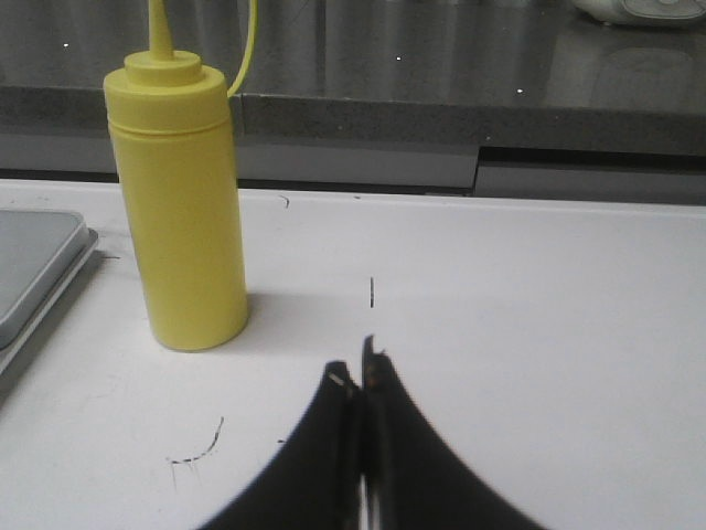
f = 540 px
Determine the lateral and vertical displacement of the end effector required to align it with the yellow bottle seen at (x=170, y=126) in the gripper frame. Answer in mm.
92 millimetres to the left / 35 millimetres up
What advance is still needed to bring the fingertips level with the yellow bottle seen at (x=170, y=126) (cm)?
17.3 centimetres
